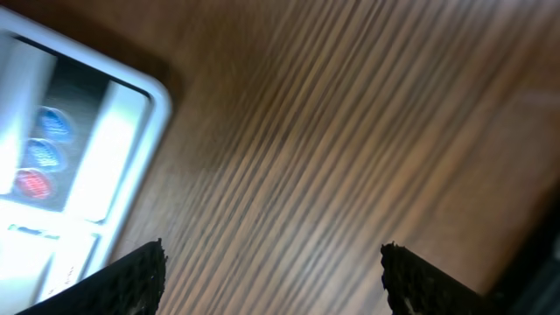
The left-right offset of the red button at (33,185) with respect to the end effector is 11 centimetres to the left.
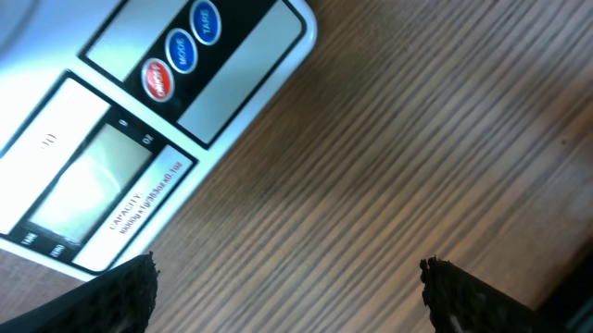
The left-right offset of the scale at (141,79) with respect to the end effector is 6 centimetres to the left.
